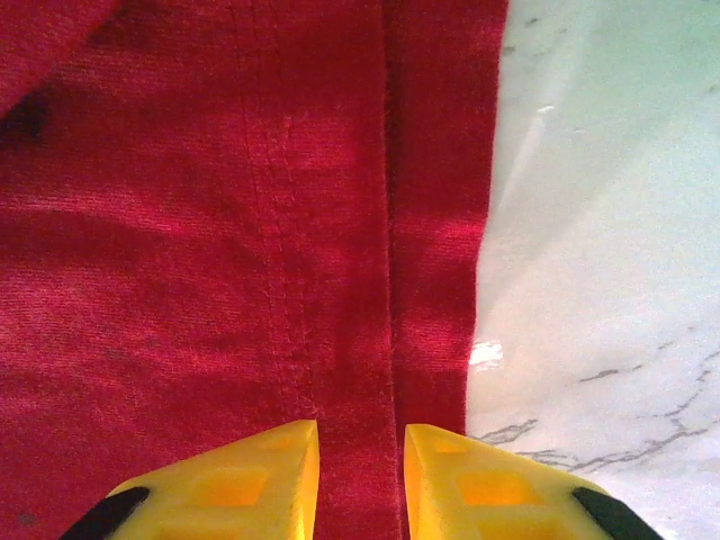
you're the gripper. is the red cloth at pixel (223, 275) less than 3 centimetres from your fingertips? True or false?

false

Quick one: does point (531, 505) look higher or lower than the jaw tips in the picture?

lower

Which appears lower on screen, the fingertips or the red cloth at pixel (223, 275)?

the fingertips

